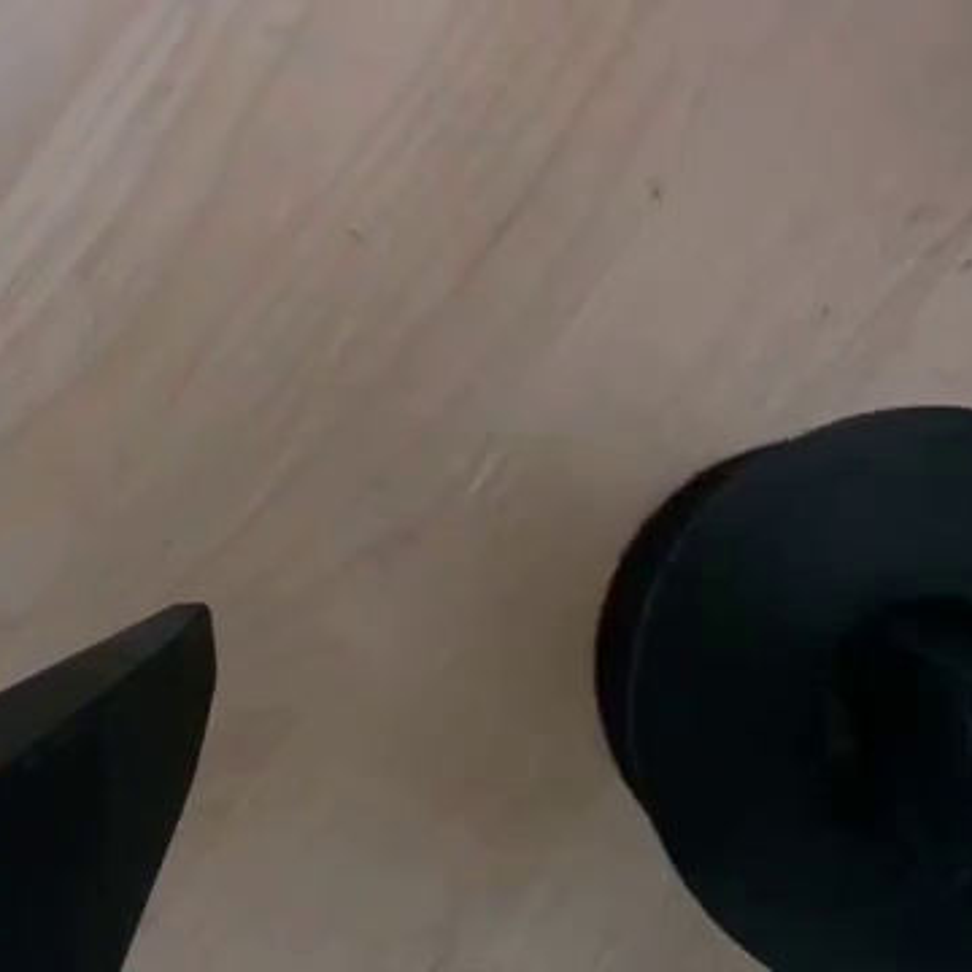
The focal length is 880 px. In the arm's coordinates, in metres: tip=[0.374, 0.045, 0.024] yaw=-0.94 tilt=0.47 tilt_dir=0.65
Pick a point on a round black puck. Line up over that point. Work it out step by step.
Round black puck: at (930, 679)
Going straight down, the gripper lands at: (518, 638)
Offset right in the picture ≈ 0.039 m
Offset up in the picture ≈ -0.003 m
Picture right, in the arm's axes = (cos(yaw), sin(yaw)) = (cos(-0.94), sin(-0.94)) = (0.590, -0.808)
Picture up, in the arm's axes = (-sin(yaw), cos(yaw)) = (0.808, 0.590)
Move = offset right × picture right + offset up × picture up = 0.039 × (0.590, -0.808) + (-0.003) × (0.808, 0.590) = (0.021, -0.033) m
New position = tip + move = (0.374, 0.045) + (0.021, -0.033) = (0.395, 0.012) m
Distance to move = √(0.021² + (-0.033)²) = 0.039 m
Lined up before the move (within 0.02 m)? 0.039 ≥ 0.02, so no
